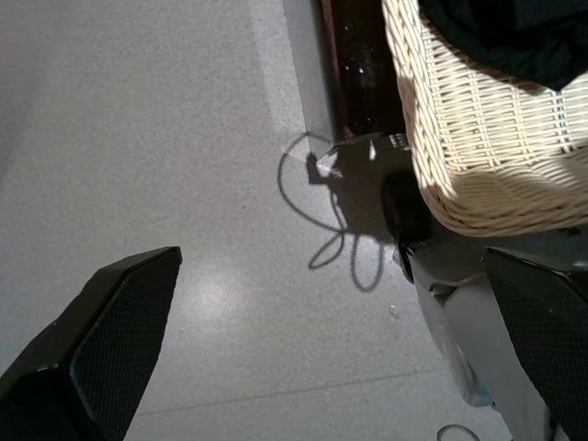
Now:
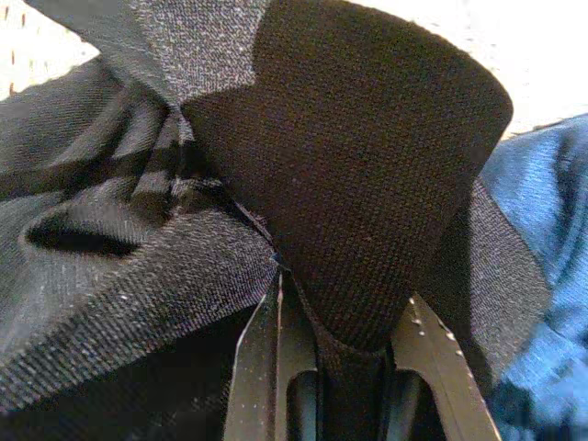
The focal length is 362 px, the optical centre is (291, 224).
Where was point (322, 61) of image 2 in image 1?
out of view
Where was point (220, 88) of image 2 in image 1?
out of view
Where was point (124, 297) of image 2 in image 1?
out of view
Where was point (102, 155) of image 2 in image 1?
out of view
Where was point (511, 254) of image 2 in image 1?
out of view
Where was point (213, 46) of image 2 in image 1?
out of view
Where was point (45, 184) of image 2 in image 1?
out of view
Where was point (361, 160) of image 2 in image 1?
out of view
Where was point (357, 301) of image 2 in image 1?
out of view
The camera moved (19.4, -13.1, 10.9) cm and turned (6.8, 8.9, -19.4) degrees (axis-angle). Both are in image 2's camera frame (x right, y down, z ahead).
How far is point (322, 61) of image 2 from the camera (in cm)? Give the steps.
In image 1: out of view, so can't triangulate
Estimated depth: about 7.5 cm
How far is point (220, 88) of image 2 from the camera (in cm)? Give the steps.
In image 1: out of view, so can't triangulate
Estimated depth: about 8.2 cm
